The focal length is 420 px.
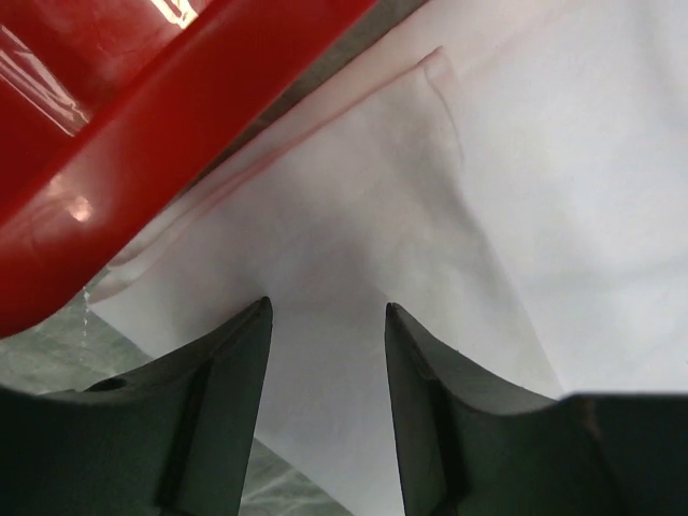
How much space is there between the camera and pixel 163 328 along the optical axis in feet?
0.475

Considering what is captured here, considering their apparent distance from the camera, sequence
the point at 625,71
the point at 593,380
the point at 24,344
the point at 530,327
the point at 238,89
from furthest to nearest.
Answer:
1. the point at 593,380
2. the point at 530,327
3. the point at 625,71
4. the point at 24,344
5. the point at 238,89

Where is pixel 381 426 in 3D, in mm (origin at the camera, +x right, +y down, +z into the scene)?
(17, 75, 190)

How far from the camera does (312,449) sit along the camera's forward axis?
18.3 centimetres

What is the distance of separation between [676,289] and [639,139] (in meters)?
0.092

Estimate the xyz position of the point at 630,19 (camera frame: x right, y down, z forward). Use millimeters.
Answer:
(109, -91, 157)

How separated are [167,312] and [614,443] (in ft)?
0.453

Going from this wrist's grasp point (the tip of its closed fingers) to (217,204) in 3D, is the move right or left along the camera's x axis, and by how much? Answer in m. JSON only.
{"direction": "left", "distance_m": 0.034}

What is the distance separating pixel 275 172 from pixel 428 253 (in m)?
0.067

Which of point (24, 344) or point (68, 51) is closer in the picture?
point (68, 51)

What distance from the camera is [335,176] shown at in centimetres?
14.4

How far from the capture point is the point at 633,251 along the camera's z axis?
0.199 meters

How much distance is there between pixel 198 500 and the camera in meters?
0.081

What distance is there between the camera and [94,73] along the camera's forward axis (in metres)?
0.113

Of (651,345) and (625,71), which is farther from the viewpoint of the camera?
(651,345)

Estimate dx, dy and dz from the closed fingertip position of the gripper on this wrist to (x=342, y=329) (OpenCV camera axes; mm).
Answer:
(6, 9, 17)

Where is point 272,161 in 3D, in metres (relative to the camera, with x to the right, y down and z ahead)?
(-0.023, -0.032, 0.136)

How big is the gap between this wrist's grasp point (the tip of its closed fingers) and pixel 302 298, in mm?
12

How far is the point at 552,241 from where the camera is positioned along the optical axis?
18.2cm

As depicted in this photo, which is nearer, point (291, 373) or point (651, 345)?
point (291, 373)

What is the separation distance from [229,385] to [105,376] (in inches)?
2.87

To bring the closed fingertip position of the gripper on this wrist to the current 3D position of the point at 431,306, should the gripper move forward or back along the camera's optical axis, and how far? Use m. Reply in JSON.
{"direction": "forward", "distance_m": 0.026}

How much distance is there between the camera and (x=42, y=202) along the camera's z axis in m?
0.055

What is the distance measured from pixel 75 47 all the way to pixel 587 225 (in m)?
0.198

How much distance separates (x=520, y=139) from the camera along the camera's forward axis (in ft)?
0.526

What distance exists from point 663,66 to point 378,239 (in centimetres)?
13.6

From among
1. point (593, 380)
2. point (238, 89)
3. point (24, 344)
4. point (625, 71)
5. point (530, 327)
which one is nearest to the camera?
point (238, 89)
